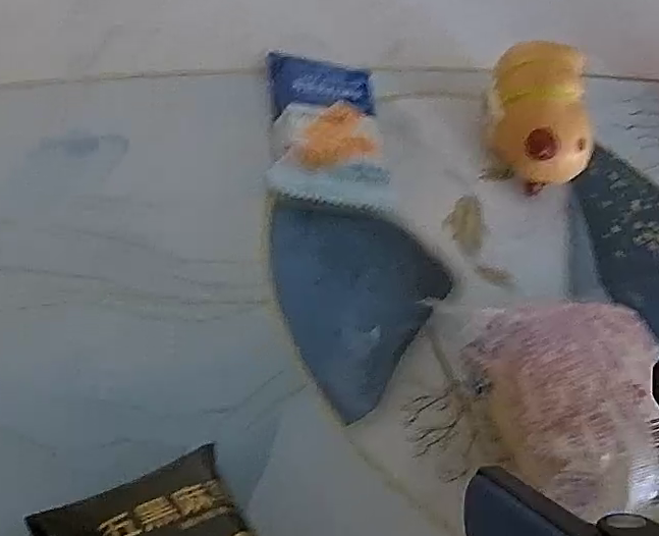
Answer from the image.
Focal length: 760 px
Distance between pixel (250, 411) and pixel (37, 423) please
a. 63 millimetres
b. 37 millimetres
c. 107 millimetres
d. 182 millimetres
=> a
Estimate the true distance between pixel (5, 117) and pixel (291, 232).
a. 123 millimetres
b. 219 millimetres
=> a
From the camera's viewpoint, is pixel (250, 411) closer in than pixel (5, 117)?
a. Yes
b. No
=> a
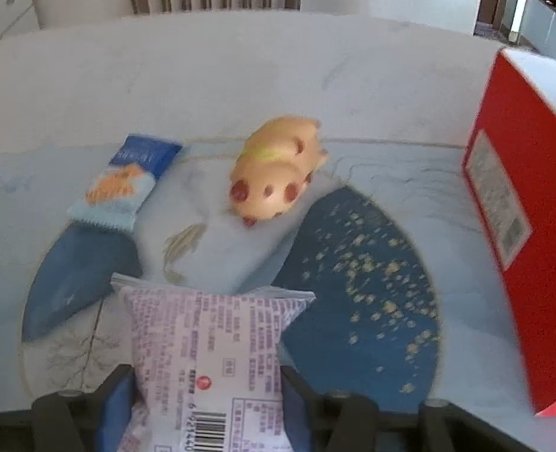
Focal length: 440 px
Distance between pixel (317, 247) and pixel (509, 126) please
a. 154 millimetres
b. 335 millimetres
c. 227 millimetres
d. 495 millimetres
=> a
Estimate the true distance between pixel (330, 129) and pixel (43, 139).
a. 250 millimetres
b. 178 millimetres
=> a
From the camera's viewpoint, is pixel (213, 134) closer in than pixel (261, 152)?
a. Yes
b. No
=> b
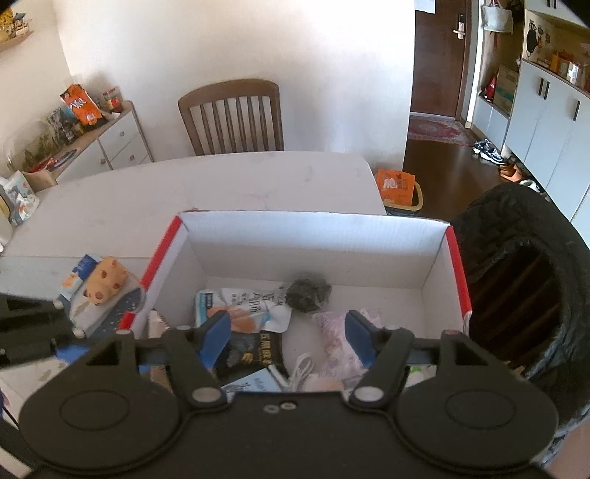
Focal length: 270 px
Distance between pixel (303, 268) and pixel (301, 58) please
a. 1804 millimetres
b. 546 millimetres
c. 3279 millimetres
d. 993 millimetres
=> d
Estimate the true distance between pixel (464, 446) and pixel (231, 221).
a. 266 millimetres
b. 452 millimetres
c. 157 millimetres
=> a
From the camera's viewpoint, is pixel (464, 446) closer in than pixel (285, 306)?
a. Yes
b. No
=> a
